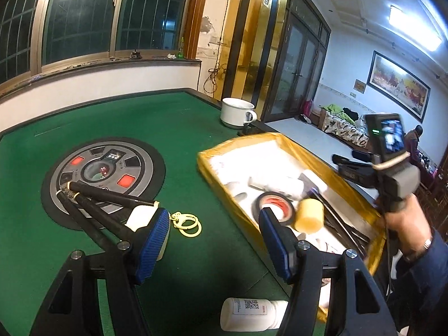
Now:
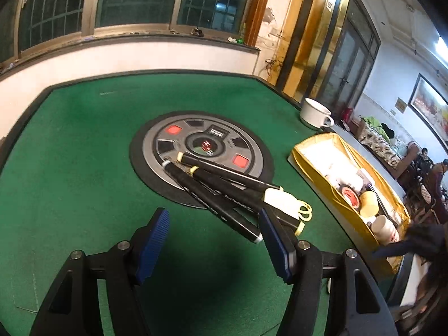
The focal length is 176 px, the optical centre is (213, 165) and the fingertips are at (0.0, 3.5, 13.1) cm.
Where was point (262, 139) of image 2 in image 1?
[161, 154]
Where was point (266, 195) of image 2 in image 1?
[132, 212]
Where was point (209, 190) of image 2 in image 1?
[83, 214]
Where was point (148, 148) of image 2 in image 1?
[54, 180]
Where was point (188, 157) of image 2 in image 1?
[75, 184]
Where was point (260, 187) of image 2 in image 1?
[131, 205]
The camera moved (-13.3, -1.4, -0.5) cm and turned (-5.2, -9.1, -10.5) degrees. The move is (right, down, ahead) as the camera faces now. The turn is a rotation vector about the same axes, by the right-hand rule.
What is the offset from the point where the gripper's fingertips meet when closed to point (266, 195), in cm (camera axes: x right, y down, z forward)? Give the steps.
Match in image 1: (132, 212)
Lens distortion: too large to triangulate
Depth by eye ≈ 20.2 cm
Right of the camera ≈ 6.4 cm
Down from the camera ≈ 3.6 cm
Offset = (right, down, depth) − fingertips = (6.4, 3.6, 20.2) − (0.0, 3.5, 13.1) = (6.4, 0.1, 7.1) cm
Between the fingers? no
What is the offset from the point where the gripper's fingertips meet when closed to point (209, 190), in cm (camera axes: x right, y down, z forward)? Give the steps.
Match in image 1: (83, 214)
Lens distortion: too large to triangulate
Depth by eye ≈ 20.1 cm
Right of the camera = (x − centre x) × depth / focal length = (209 − 213) × 20.1 / 176 = -0.5 cm
Down from the camera = (y − centre y) × depth / focal length = (190 − 165) × 20.1 / 176 = 2.9 cm
Offset = (right, down, depth) − fingertips = (-0.5, 2.9, 20.1) − (0.0, 3.5, 13.1) = (-0.5, -0.6, 7.0) cm
Between the fingers? no
